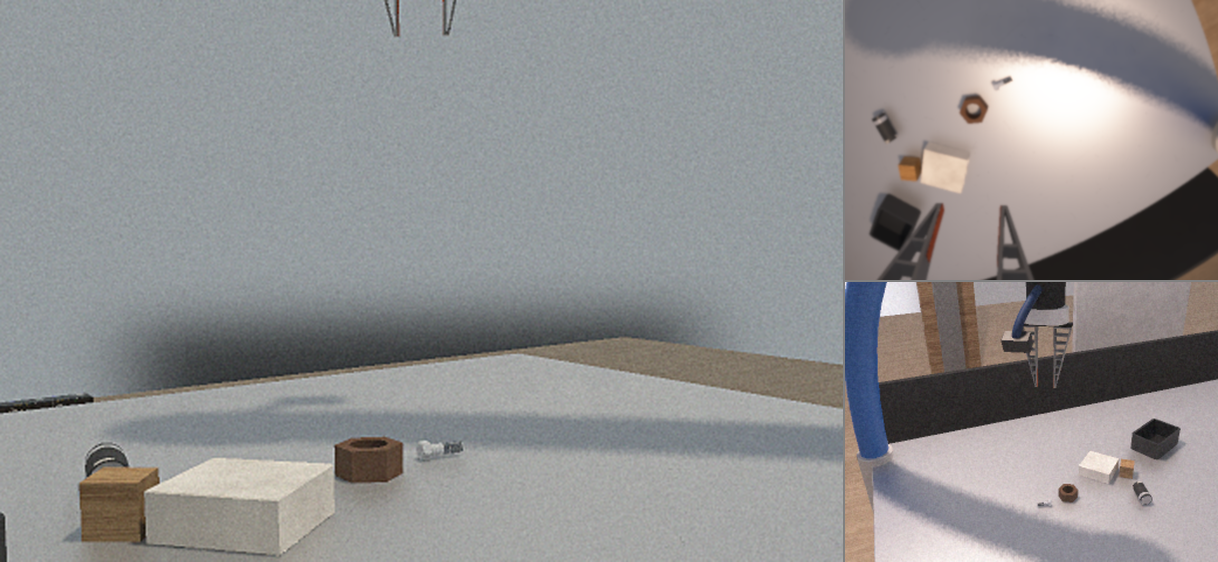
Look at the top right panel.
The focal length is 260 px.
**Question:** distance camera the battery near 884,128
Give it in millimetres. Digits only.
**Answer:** 384

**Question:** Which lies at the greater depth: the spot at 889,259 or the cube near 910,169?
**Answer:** spot at 889,259

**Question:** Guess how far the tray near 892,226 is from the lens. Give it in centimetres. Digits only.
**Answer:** 51.0

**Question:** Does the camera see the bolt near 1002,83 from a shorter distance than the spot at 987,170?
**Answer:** yes

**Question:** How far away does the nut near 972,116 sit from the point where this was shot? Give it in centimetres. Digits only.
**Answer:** 40.0

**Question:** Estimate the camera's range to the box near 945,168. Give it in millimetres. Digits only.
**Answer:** 418

